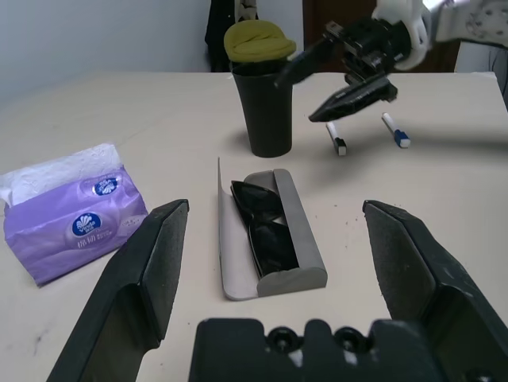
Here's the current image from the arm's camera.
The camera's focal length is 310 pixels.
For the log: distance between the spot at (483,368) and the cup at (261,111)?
roughly 14.1 inches

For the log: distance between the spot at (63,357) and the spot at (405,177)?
roughly 14.5 inches

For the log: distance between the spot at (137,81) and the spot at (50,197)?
roughly 28.0 inches

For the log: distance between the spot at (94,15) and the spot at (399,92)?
roughly 58.3 inches

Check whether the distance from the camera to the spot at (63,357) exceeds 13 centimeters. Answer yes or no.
no

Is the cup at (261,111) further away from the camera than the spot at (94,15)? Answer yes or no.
no

